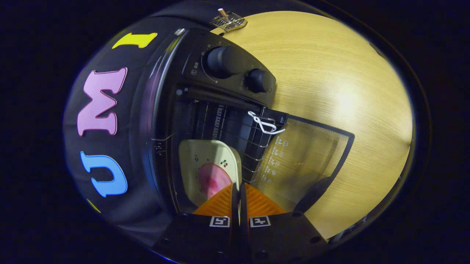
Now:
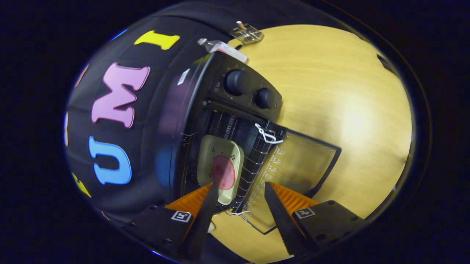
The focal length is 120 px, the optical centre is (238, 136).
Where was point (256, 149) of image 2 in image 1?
[252, 142]
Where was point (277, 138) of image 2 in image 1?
[277, 127]
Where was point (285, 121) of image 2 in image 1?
[283, 107]
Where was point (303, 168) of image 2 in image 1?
[309, 159]
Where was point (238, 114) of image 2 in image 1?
[226, 102]
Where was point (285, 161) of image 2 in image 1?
[289, 152]
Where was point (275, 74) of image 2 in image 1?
[263, 56]
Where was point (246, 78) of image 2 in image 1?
[233, 55]
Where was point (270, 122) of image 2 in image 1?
[265, 108]
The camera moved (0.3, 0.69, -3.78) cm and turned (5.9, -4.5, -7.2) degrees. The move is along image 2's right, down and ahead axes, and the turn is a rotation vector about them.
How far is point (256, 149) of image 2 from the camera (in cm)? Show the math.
Same point in image 1: (252, 142)
Lens distortion: small
With the camera's turn undone = (252, 142) rotated by (-5.9, 4.5, 7.2) degrees = (260, 157)
Parallax in y = 157 - 149 = 8 px, too small to triangulate
Depth by eye ≈ 20.9 cm
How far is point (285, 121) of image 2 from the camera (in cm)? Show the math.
Same point in image 1: (283, 107)
Lens distortion: too large to triangulate
Depth by eye ≈ 23.0 cm
